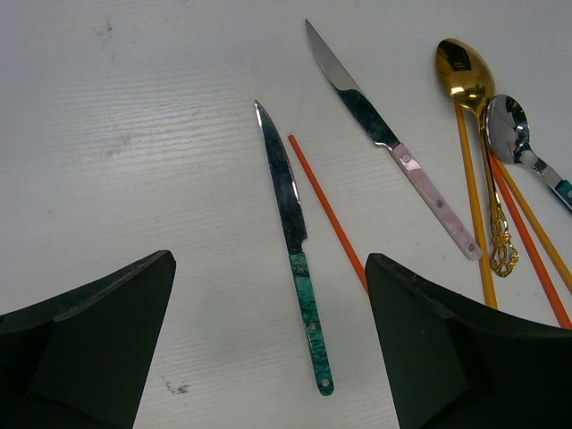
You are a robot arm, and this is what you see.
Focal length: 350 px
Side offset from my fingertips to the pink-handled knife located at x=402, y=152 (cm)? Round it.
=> 10 to the right
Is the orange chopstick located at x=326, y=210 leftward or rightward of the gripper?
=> right
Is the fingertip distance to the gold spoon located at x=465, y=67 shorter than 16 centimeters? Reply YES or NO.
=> NO
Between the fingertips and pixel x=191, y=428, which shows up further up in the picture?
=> the fingertips
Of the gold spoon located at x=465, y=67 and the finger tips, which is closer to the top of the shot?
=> the gold spoon located at x=465, y=67
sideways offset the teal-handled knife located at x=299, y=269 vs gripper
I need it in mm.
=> 18 to the right
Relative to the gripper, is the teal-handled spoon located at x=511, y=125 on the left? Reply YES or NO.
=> NO
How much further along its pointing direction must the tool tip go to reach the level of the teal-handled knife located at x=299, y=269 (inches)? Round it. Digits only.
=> 2
